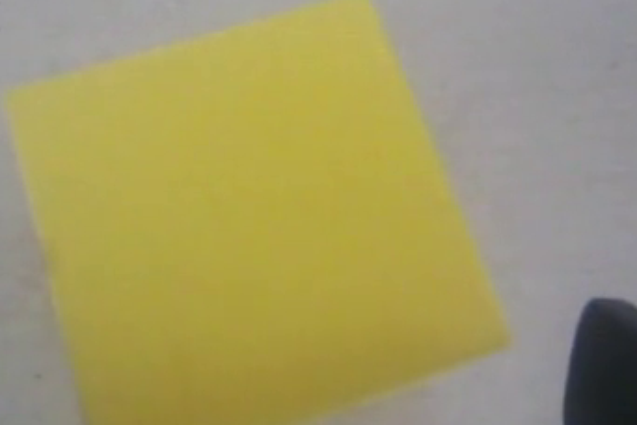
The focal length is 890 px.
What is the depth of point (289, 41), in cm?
14.2
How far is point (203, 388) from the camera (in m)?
0.123
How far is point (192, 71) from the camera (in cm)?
13.9
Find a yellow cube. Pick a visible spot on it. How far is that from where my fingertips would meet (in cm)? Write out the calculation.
Where the fingertips would meet: pixel (268, 374), depth ~ 12.1 cm
Yellow cube: pixel (265, 265), depth ~ 12.9 cm
Forward = object depth - fingertip depth = 12.9 - 12.1 = 0.8 cm
Right of the fingertips ~ 0.0 cm
Down from the fingertips ~ -1.4 cm
Straight-line distance = sqrt(forward**2 + right**2 + down**2) = sqrt(0.8**2 + 0.0**2 + (-1.4)**2) = 1.6 cm
